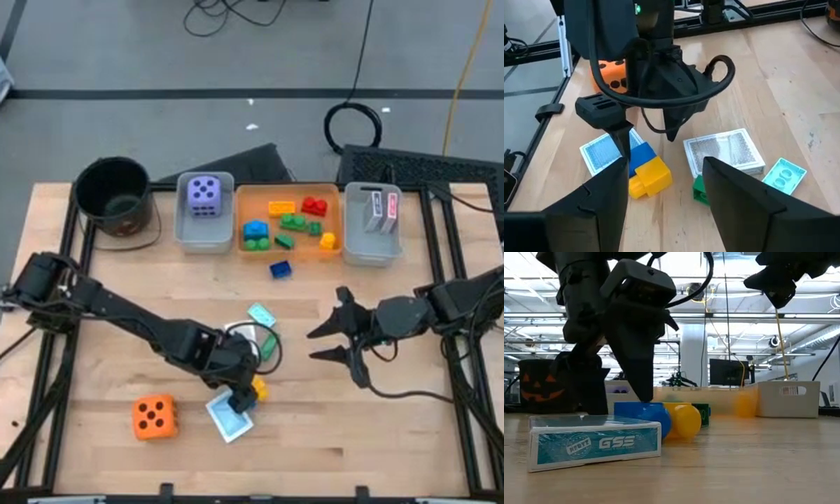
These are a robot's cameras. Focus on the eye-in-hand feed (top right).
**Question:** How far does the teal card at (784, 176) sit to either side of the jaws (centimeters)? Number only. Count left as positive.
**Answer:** -16.1

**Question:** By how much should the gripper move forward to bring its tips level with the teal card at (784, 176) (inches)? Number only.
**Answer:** 5.6

